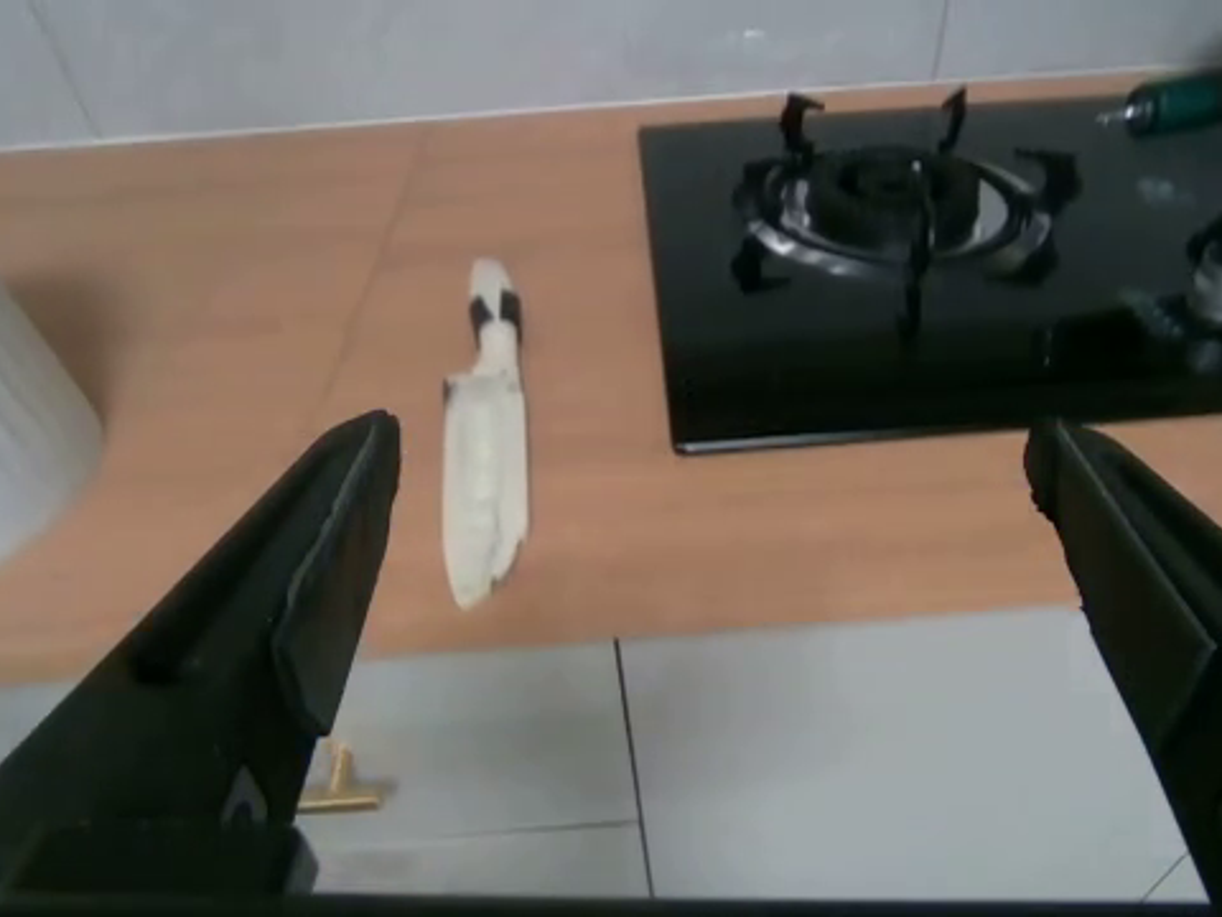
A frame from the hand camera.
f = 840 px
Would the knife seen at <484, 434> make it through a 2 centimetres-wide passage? No
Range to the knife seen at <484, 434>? ~43.4 centimetres
